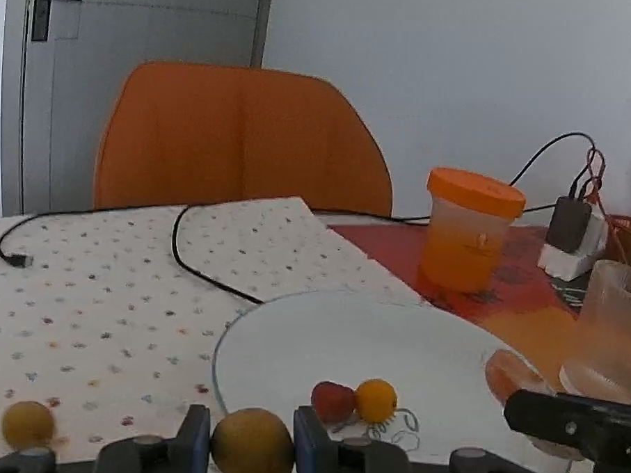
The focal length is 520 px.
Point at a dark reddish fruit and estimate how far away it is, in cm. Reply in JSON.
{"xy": [335, 403], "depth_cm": 27.4}
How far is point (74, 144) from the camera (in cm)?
157.3
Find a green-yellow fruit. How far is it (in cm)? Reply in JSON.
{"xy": [250, 444], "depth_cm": 12.9}
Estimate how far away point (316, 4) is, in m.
1.38
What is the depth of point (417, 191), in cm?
115.8
